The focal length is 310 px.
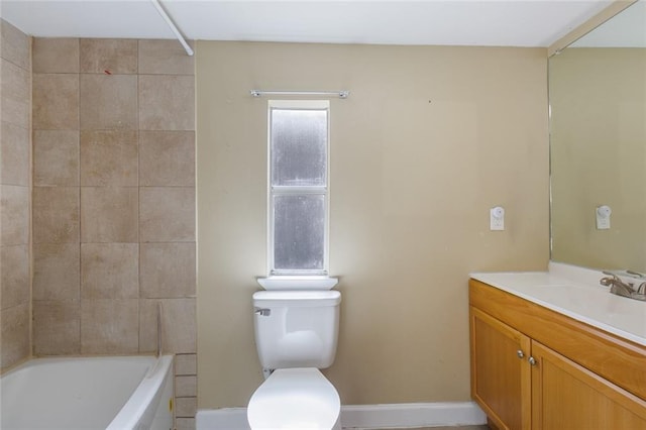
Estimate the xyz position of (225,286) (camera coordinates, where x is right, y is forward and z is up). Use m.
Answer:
(-0.54, 1.72, -0.39)

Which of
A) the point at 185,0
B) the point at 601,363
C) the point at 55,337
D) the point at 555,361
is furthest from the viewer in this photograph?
the point at 55,337

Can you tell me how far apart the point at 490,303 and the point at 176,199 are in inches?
68.5

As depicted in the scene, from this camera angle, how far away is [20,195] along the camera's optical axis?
1.61 metres

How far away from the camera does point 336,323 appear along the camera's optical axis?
1.60m

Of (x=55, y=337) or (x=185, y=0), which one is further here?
(x=55, y=337)

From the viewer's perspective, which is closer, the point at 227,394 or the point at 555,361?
the point at 555,361

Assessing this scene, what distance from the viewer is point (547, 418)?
4.07 feet

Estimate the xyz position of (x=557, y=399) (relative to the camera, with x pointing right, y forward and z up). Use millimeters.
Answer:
(891, 1188, -700)

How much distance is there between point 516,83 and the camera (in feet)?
5.91

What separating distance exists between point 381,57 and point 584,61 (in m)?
1.07

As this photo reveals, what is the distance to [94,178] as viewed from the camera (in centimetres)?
169

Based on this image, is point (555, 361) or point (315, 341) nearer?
point (555, 361)

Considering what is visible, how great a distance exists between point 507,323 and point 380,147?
1.08 metres

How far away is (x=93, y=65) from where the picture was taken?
5.56 feet

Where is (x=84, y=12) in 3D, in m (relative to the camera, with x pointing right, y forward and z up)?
(-1.14, 1.50, 0.97)

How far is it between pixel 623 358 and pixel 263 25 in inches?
76.9

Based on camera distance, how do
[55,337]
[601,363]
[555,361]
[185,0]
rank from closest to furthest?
[601,363] < [555,361] < [185,0] < [55,337]

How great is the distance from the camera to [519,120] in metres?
1.80

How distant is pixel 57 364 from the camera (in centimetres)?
162

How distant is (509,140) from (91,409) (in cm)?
266

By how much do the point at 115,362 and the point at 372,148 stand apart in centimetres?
180

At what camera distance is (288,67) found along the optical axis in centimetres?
173
